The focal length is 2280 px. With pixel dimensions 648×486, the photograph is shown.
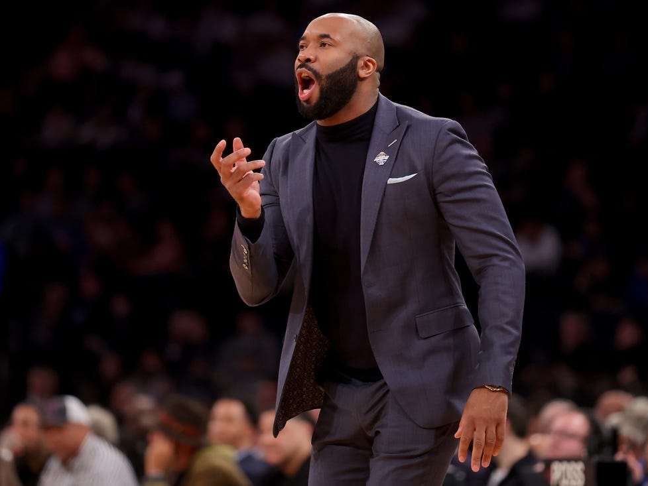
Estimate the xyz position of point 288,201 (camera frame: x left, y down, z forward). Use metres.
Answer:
(0.11, -0.12, 6.81)

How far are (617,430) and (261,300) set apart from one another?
4557 millimetres

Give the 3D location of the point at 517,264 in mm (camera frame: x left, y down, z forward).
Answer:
(-525, 60, 6188)

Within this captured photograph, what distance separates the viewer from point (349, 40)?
6695mm

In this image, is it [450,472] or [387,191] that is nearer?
[387,191]

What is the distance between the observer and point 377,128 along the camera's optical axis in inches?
261

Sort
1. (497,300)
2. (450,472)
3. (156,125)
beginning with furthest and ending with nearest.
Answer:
(156,125)
(450,472)
(497,300)

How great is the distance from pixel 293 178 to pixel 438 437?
1.01m

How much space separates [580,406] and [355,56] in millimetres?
11548

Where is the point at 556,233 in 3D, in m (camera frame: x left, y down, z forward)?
(-2.24, -0.09, 21.89)

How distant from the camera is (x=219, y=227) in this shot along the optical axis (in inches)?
918

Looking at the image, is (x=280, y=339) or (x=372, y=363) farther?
(x=280, y=339)

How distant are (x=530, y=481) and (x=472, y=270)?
6.68 m

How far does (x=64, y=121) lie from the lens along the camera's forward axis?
25950 millimetres

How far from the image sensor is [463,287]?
18.8 m

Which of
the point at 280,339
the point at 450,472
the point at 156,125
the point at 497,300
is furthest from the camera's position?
the point at 156,125

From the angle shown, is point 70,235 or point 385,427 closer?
point 385,427

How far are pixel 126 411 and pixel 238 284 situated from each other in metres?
13.8

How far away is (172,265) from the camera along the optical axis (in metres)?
23.6

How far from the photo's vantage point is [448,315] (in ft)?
20.9

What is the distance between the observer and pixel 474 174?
6.34 m

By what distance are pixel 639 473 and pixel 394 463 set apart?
6.72 meters

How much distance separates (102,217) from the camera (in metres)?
24.5
